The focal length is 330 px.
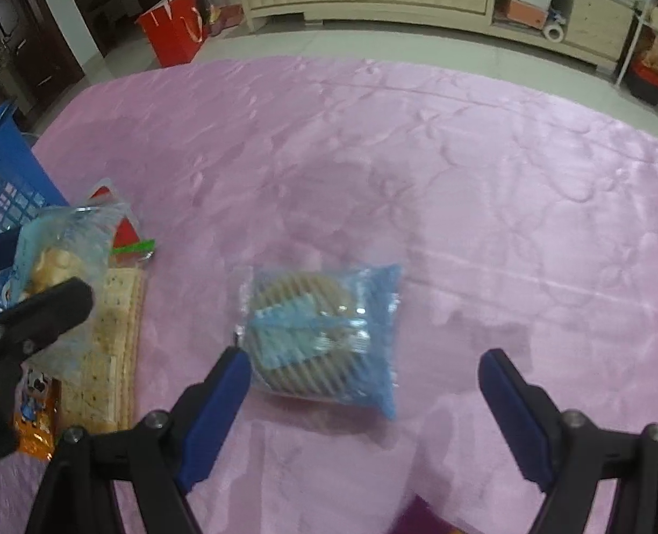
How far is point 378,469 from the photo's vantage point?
0.133m

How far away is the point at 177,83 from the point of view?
1.095 ft

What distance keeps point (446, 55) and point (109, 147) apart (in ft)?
3.824

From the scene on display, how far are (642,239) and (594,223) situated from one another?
0.145ft

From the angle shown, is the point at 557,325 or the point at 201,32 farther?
the point at 201,32

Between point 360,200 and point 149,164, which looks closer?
point 360,200

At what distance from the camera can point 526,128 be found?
207mm

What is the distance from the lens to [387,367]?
0.459ft

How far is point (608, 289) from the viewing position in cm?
14.3

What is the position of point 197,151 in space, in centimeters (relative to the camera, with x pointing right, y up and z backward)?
(-11.6, 9.8, -25.6)

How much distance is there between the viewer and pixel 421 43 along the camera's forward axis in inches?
41.07

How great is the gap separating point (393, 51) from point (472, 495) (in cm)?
131.5

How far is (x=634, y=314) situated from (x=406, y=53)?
3.992ft

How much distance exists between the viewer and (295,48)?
1.161 m

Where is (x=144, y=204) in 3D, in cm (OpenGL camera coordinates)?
(-15.4, 5.0, -24.0)

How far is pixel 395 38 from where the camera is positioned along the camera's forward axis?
1.081m

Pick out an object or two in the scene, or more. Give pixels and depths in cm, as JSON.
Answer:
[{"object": "pink quilted cloth", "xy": [471, 177], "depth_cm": 19.6}, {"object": "blue-wrapped round biscuit pack", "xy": [320, 332], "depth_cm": 14.2}]

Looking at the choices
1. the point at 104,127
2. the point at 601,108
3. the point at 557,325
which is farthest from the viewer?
the point at 601,108
